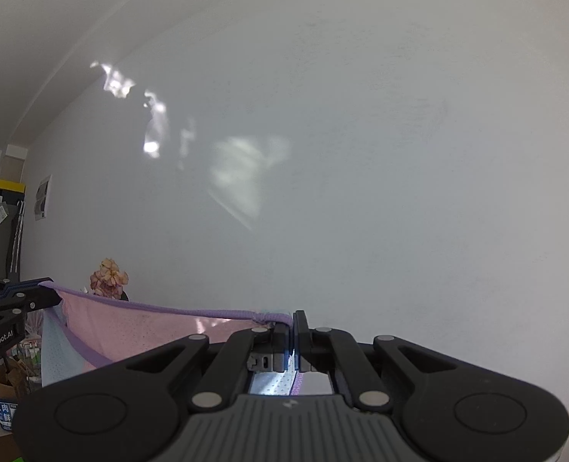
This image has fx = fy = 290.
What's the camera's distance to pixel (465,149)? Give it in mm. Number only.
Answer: 587
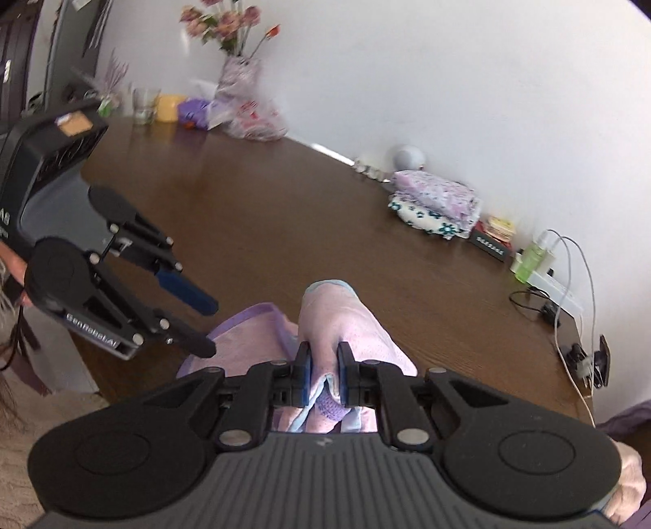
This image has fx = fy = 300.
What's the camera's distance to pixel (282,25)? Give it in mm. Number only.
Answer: 783
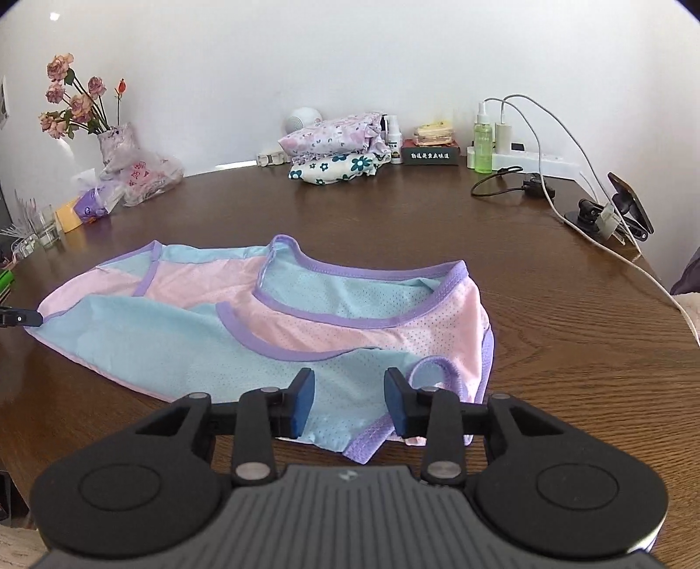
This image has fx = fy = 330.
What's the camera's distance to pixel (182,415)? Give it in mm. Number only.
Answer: 77
